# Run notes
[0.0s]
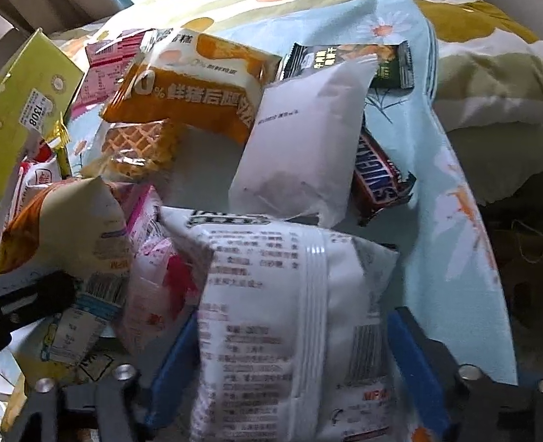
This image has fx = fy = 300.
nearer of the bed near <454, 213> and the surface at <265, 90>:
The bed near <454, 213>.
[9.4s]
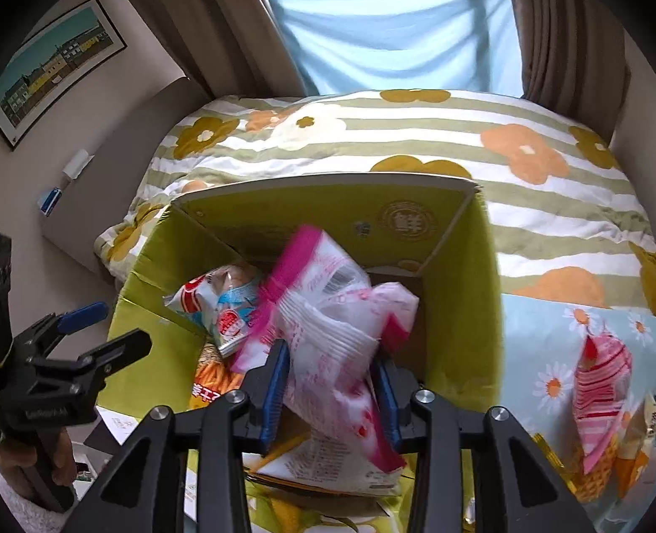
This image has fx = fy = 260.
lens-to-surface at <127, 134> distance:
0.87 m.
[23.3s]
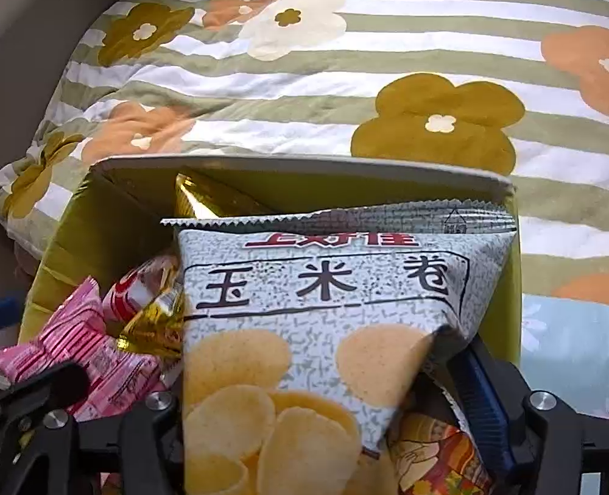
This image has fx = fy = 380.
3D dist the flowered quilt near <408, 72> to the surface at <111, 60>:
0.91 m.
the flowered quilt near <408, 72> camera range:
0.68 m.
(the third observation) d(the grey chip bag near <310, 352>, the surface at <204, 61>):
0.99 m.
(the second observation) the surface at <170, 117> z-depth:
1.05 m.
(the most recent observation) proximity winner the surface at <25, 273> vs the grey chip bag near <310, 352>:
The grey chip bag near <310, 352>.
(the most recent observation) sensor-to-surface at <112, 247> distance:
0.29 m.
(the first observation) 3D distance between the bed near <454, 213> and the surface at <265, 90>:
0.15 m.
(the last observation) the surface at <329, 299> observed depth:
0.08 m.
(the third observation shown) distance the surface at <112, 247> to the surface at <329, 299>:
0.27 m.
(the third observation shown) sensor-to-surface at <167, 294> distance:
0.22 m.
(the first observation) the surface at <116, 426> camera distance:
0.05 m.
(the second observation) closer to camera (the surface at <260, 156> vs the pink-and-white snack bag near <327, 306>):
The pink-and-white snack bag near <327, 306>.
